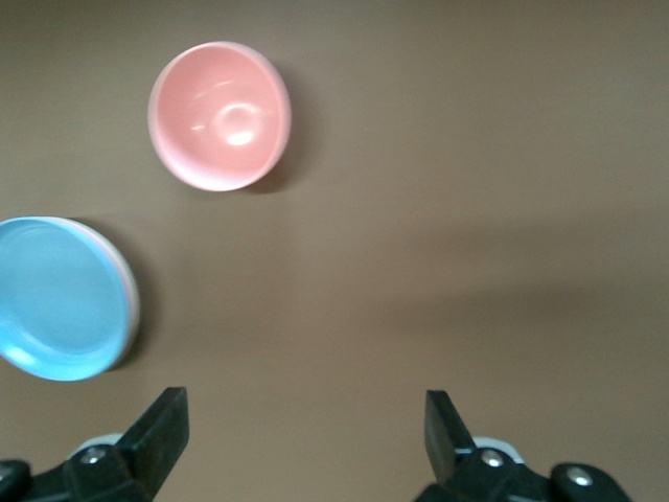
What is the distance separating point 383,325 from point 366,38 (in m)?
0.301

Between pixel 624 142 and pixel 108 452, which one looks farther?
pixel 624 142

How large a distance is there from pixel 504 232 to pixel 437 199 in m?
0.076

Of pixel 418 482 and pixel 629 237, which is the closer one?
pixel 629 237

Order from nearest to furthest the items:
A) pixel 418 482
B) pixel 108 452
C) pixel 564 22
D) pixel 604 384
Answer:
pixel 108 452
pixel 564 22
pixel 604 384
pixel 418 482

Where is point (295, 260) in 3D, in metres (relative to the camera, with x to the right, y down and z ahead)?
(-0.047, 0.009, 0.453)

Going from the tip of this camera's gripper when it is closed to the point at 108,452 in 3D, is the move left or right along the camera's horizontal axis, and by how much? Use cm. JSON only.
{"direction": "left", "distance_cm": 5.1}

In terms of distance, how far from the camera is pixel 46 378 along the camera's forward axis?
0.484 metres

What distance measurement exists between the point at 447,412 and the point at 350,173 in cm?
32.9

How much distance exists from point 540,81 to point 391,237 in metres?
0.210

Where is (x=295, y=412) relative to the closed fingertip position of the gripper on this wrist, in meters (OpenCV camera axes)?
(-0.040, 0.133, 0.323)

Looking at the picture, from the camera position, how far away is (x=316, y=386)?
1.564 feet

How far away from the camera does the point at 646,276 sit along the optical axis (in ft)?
1.327

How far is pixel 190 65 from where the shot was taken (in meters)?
0.393

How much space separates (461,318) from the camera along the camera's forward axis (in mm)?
437

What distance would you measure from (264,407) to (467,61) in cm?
44.4

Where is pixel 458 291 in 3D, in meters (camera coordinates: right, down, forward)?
(0.129, 0.041, 0.432)

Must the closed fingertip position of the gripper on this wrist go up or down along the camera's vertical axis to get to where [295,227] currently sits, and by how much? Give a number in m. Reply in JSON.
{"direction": "up", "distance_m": 0.087}

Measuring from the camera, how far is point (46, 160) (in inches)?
18.53

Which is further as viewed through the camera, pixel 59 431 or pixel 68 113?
pixel 59 431

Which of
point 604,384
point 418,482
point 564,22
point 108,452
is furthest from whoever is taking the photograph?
point 418,482

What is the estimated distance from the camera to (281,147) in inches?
15.31

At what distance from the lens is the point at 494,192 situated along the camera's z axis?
40.9 centimetres

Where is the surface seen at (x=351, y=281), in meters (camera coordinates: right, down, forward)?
(0.016, 0.032, 0.448)

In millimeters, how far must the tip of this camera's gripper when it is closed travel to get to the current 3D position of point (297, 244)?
295

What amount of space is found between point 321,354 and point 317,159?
0.720 ft

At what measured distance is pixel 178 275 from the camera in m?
0.475
